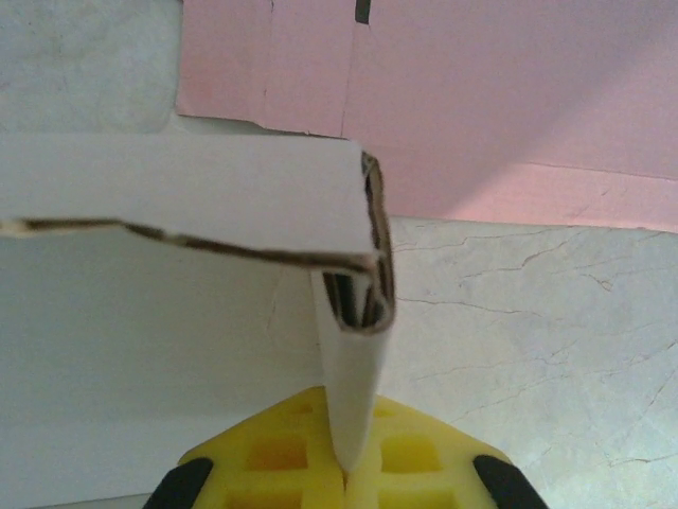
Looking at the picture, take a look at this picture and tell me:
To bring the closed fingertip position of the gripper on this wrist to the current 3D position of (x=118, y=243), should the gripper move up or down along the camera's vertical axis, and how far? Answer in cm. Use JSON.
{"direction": "up", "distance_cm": 3.9}

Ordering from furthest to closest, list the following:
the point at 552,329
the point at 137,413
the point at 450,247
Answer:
the point at 552,329, the point at 450,247, the point at 137,413

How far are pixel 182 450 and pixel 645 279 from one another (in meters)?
0.241

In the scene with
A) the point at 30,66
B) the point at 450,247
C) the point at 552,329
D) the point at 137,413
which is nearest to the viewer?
the point at 30,66

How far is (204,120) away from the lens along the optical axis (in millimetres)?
149

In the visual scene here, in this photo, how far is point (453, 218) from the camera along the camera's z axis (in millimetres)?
182

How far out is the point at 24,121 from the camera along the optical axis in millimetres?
133

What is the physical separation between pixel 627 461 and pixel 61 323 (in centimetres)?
28.9

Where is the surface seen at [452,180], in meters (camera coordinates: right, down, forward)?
(0.051, -0.032, 0.179)

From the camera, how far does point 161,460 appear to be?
157mm

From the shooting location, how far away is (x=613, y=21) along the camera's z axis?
0.196 metres

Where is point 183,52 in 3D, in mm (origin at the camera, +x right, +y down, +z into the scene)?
(-52, -71, 144)

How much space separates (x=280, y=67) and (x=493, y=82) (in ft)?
0.307

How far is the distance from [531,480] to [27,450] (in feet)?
0.736

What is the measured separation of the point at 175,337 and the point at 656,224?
243mm

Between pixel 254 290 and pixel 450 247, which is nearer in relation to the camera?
pixel 254 290

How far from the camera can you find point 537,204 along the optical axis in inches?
7.64

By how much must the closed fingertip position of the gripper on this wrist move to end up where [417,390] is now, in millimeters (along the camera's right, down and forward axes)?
(36, 25, 94)

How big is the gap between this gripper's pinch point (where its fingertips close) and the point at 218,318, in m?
0.080

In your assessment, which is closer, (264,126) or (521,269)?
(264,126)

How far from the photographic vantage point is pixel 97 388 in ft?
0.484

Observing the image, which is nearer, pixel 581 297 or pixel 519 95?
pixel 519 95

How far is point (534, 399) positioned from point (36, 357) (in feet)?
0.707

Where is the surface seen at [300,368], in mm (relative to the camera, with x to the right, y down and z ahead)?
(-14, 46, 169)

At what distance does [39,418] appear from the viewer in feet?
0.470

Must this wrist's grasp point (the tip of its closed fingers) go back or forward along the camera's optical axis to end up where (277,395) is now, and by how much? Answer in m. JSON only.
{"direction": "forward", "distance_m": 0.074}

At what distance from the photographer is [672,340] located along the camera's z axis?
0.759 feet
